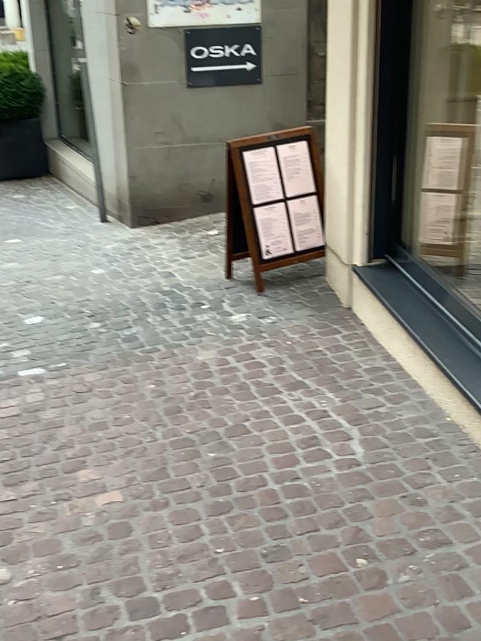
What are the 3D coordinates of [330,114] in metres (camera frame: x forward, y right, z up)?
(4.63, 0.45, 1.03)

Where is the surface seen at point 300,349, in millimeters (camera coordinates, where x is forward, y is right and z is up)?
(4385, 282, -136)

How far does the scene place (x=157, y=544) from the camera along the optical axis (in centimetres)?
283

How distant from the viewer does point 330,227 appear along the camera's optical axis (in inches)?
191

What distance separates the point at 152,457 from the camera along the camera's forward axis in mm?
3409

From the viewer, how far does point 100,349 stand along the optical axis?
460cm

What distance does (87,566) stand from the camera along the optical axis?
2.74 metres

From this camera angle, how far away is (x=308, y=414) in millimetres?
3656

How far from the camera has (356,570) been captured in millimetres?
2617

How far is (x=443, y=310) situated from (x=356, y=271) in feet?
2.95

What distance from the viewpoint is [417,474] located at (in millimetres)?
3114

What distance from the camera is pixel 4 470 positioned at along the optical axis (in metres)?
3.40

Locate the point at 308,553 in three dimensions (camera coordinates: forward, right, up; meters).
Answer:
(2.72, 0.20, -0.69)
